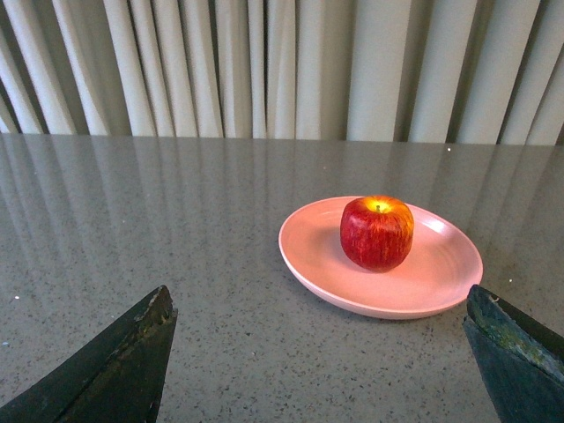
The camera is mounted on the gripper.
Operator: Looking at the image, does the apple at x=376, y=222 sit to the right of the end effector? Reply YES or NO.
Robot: YES
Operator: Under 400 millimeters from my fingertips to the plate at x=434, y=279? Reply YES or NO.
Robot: YES
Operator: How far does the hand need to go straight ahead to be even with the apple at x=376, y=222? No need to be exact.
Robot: 190 millimeters
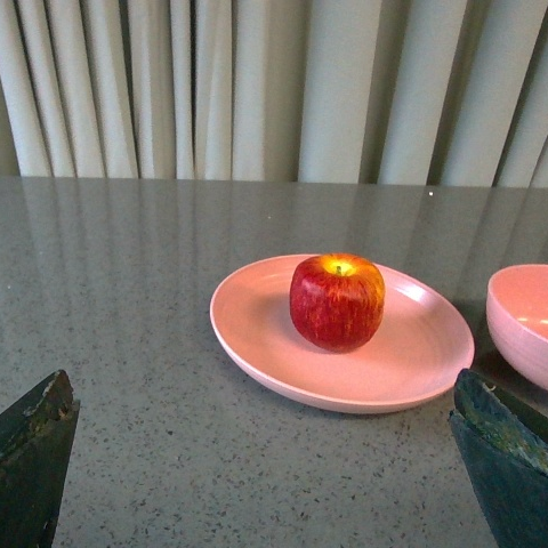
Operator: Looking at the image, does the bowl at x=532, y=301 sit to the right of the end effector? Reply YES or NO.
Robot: YES
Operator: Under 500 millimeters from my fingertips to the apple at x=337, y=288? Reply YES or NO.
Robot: YES
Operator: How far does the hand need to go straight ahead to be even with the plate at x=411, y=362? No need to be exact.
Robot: 184 millimeters
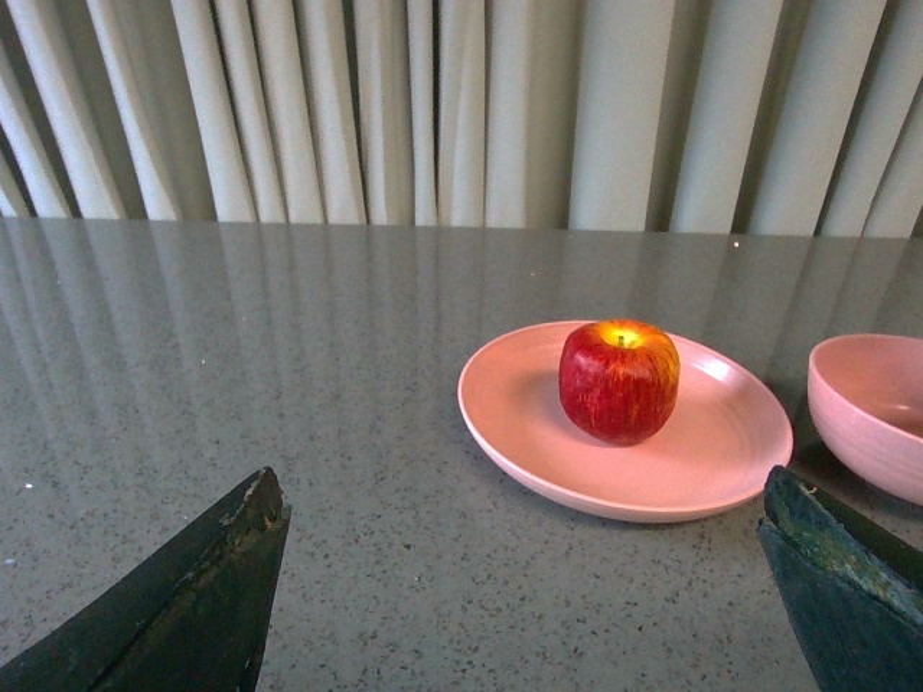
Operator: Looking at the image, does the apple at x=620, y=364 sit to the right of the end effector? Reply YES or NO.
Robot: YES
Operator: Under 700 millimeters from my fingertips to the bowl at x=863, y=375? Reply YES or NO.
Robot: YES
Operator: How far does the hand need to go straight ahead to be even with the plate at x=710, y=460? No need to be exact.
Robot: 179 millimeters
